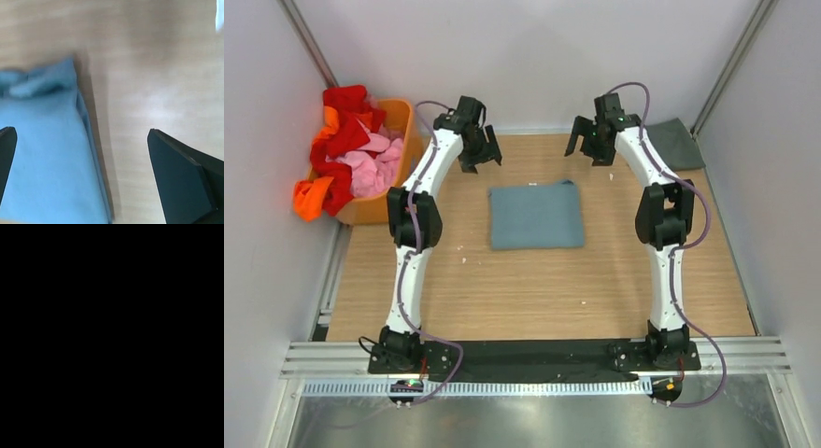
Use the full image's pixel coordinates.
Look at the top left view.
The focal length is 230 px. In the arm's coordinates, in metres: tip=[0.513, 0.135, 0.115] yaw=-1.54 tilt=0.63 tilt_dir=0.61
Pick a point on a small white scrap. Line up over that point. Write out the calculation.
Small white scrap: at (223, 4)
Going straight down, the gripper lands at: (116, 90)
Gap right in the image ≈ 0.079 m
Gap up in the image ≈ 0.079 m
Image right, in the arm's axes = (cos(yaw), sin(yaw)) = (cos(-1.54), sin(-1.54)) = (0.031, -1.000)
Image up, in the arm's axes = (-sin(yaw), cos(yaw)) = (1.000, 0.031)
Move = gap right × image right + gap up × image up = 0.079 × (0.031, -1.000) + 0.079 × (1.000, 0.031) = (0.081, -0.077) m
Goal = tip + move = (0.513, 0.135) + (0.081, -0.077) = (0.594, 0.058) m
Length of the move = √(0.081² + (-0.077)²) = 0.112 m
Lined up before the move (within 0.02 m)? 0.112 ≥ 0.02, so no
